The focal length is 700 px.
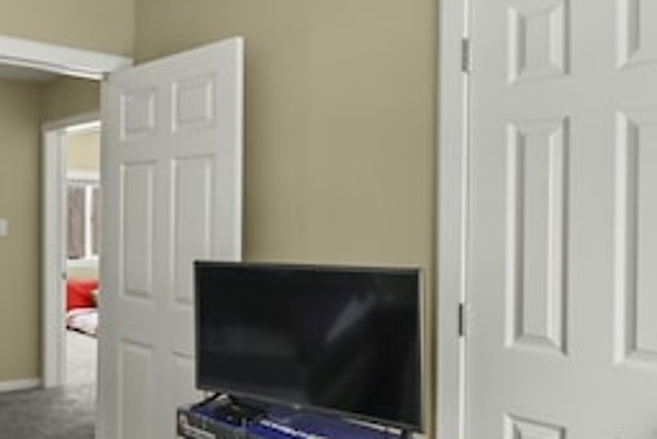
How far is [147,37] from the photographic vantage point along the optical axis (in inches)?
124

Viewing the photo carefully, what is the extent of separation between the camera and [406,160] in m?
2.32

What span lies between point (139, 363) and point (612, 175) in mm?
1867

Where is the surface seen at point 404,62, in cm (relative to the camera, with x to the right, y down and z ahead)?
(20, -49, 233)

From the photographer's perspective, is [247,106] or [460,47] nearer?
[460,47]

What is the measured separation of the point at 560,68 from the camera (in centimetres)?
203

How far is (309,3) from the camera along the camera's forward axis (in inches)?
100

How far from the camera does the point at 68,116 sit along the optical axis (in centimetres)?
504

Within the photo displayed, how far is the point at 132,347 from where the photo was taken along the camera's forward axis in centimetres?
291

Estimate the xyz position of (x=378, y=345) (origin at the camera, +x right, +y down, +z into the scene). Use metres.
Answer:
(0.11, 0.34, 1.96)

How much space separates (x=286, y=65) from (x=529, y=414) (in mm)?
1391

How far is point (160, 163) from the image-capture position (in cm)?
280

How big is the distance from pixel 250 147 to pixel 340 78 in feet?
1.52

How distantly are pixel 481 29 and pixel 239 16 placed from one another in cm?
100

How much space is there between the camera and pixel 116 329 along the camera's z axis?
2.97m

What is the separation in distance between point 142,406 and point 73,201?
5.30 meters

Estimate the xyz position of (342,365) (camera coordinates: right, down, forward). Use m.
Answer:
(0.02, 0.41, 2.02)

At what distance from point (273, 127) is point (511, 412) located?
48.9 inches

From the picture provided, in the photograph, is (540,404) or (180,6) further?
(180,6)

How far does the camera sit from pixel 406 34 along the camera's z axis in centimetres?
232

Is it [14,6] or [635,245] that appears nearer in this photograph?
[635,245]
